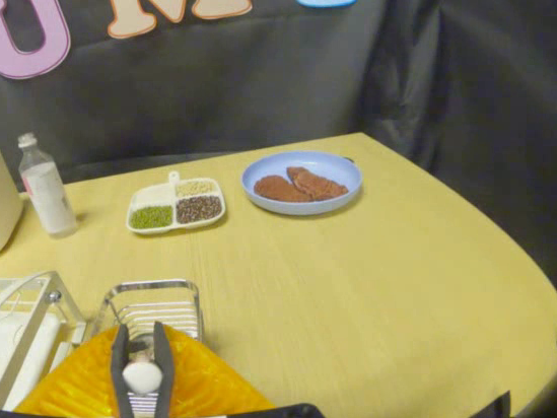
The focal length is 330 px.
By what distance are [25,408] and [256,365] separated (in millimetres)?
264

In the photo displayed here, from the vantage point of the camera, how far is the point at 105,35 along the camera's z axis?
621 millimetres

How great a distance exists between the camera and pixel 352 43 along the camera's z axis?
2.475ft

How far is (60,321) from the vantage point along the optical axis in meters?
0.284

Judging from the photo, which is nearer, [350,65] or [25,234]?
[25,234]

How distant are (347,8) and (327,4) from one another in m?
0.058

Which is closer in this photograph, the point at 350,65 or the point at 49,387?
the point at 49,387

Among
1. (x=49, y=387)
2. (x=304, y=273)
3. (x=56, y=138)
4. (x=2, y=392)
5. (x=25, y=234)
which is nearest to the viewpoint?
(x=49, y=387)

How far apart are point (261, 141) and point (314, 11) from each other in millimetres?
423

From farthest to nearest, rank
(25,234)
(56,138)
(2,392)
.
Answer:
(56,138) > (25,234) > (2,392)

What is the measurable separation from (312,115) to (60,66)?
66.4cm

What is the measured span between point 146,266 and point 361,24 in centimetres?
82.4

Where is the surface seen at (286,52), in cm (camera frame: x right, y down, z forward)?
(5.4, -43.1, 74.5)

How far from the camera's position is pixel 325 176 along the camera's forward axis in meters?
0.604

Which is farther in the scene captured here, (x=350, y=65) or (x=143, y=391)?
(x=350, y=65)

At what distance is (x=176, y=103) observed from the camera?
2.473ft

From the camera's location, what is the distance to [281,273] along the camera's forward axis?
410mm

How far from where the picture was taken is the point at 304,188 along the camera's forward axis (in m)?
0.557

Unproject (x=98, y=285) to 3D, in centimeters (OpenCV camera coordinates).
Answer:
(-22.7, 12.0, 37.9)

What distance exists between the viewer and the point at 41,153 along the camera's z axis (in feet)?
1.368

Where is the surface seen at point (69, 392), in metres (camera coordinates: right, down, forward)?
(-0.056, 0.067, 0.073)

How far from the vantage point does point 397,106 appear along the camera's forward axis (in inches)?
34.18

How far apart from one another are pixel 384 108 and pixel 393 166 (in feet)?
1.005
